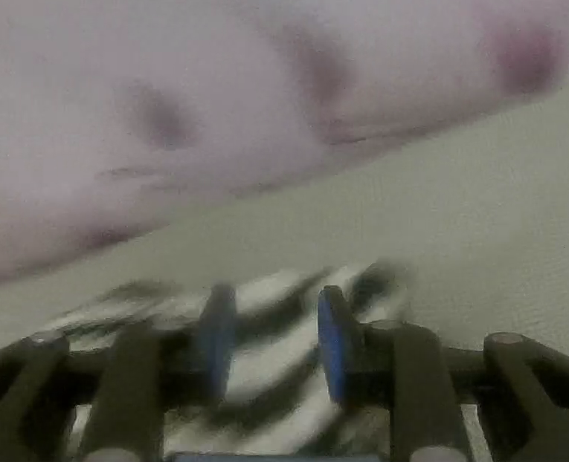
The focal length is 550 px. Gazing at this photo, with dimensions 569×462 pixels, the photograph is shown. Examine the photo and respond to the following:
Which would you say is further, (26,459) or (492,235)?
(492,235)

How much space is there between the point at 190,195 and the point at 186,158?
0.128 ft

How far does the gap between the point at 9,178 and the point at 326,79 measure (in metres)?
0.338

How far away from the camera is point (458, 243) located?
0.302 metres

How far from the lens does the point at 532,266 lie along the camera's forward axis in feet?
0.846

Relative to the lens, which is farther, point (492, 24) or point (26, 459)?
point (492, 24)

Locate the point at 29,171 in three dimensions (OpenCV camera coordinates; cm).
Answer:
(-25.1, -5.4, 50.1)

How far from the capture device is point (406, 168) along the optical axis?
1.281 ft

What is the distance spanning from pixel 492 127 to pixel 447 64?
0.183ft

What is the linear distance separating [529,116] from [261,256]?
21.8 centimetres

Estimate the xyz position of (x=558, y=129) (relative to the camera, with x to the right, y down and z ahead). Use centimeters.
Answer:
(18.2, -6.3, 33.0)

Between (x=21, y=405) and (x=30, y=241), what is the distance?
21.67 inches

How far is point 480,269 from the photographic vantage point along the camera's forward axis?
277mm

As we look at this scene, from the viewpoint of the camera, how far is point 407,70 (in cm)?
36.9

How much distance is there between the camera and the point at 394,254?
32.3cm

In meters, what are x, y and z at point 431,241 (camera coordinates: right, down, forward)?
(0.086, 0.007, 0.316)

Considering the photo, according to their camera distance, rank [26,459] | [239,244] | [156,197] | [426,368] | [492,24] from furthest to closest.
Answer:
[156,197], [239,244], [492,24], [426,368], [26,459]

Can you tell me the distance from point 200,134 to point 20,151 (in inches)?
7.38

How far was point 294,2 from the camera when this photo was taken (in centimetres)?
34.2

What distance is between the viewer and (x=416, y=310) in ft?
0.913

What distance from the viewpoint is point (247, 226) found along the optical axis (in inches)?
17.43

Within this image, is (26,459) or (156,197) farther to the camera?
(156,197)

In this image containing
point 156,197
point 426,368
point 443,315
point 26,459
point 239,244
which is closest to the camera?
point 26,459
